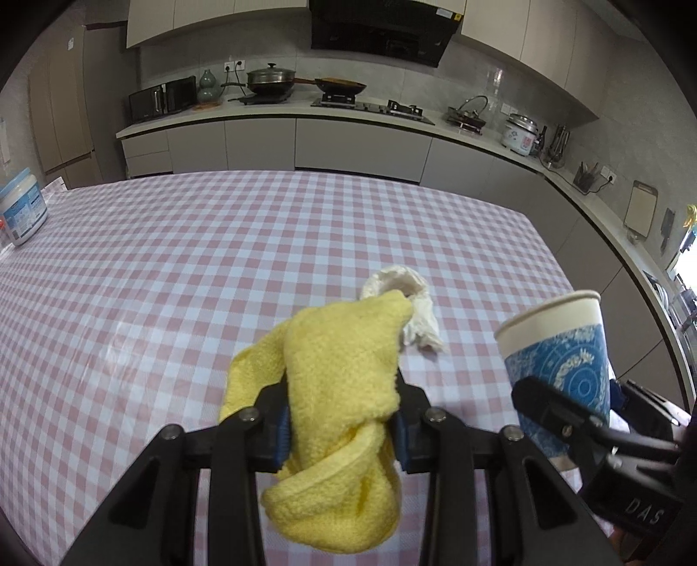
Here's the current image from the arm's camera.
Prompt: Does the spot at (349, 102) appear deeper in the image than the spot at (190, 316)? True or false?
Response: True.

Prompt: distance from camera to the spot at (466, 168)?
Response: 1.40 meters.

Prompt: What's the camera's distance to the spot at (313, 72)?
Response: 1.39 meters.

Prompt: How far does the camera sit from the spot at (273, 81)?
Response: 1.20 meters.

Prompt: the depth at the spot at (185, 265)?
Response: 0.26 meters.

